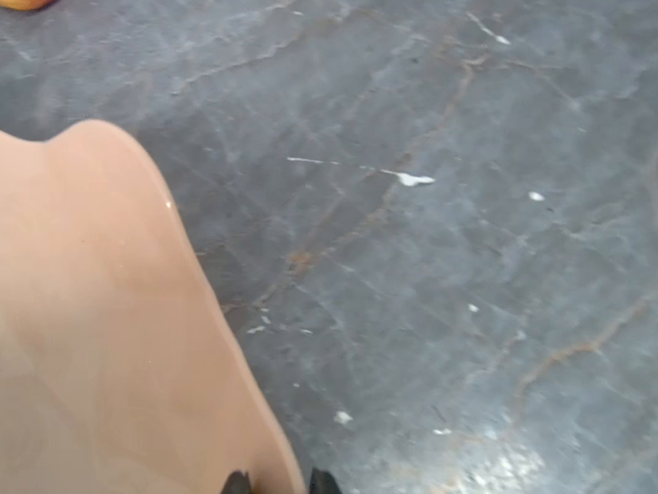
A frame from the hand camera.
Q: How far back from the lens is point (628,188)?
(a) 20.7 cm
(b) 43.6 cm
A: (a)
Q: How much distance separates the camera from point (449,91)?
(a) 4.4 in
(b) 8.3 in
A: (b)
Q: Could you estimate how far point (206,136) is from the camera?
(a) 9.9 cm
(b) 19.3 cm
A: (b)
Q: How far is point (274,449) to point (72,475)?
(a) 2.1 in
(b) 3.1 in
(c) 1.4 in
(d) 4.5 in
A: (d)
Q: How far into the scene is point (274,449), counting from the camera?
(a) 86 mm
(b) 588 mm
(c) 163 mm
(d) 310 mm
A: (a)
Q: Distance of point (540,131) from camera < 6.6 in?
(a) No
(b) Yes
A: (a)
